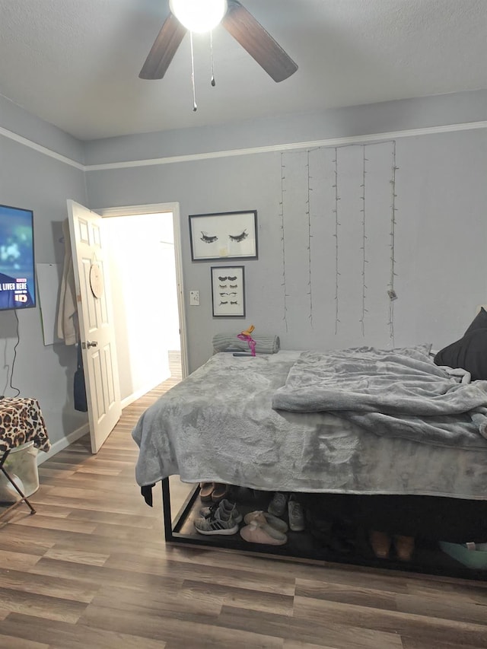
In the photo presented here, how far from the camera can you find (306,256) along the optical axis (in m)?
3.24

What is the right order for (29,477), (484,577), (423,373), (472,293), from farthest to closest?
(472,293), (29,477), (423,373), (484,577)

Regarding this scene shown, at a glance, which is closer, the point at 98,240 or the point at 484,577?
the point at 484,577

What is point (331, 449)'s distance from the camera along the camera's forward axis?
1.67m

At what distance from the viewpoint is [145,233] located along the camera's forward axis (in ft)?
15.6

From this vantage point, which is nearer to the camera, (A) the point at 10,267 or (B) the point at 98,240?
(A) the point at 10,267

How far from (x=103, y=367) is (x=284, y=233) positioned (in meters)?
2.04

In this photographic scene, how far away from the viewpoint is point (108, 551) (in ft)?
6.35

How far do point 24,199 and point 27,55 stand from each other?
100 centimetres

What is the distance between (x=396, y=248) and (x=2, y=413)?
306cm

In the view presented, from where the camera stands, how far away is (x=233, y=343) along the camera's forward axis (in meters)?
3.24

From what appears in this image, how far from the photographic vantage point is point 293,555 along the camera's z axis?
6.02ft

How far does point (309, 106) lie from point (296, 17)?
108 centimetres

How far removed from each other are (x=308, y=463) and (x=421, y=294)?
2.02 metres

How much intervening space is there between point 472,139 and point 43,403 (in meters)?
4.02

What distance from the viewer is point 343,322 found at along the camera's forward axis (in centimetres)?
324

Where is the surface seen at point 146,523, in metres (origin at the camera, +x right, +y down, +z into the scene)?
(-0.57, 1.17, 2.17)

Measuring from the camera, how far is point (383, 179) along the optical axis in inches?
119

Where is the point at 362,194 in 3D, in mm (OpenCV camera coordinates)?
(1000, -1093, 3080)

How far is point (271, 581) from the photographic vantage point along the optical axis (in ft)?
5.61

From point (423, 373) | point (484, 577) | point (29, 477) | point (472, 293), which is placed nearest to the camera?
point (484, 577)

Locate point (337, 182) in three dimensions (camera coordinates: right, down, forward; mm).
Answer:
(796, -1205, 3107)

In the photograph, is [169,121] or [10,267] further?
[169,121]
